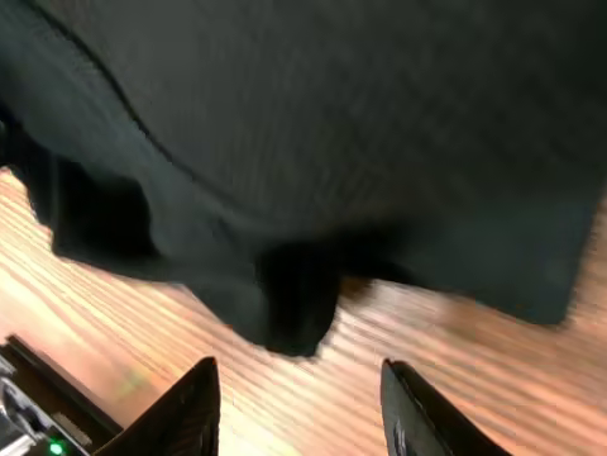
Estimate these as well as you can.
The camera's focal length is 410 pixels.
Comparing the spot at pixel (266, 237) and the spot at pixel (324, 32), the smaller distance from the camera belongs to the spot at pixel (324, 32).
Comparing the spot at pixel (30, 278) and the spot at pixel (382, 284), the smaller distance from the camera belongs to the spot at pixel (382, 284).
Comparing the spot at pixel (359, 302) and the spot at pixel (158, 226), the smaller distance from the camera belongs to the spot at pixel (359, 302).
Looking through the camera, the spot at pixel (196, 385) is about 0.076 meters away.
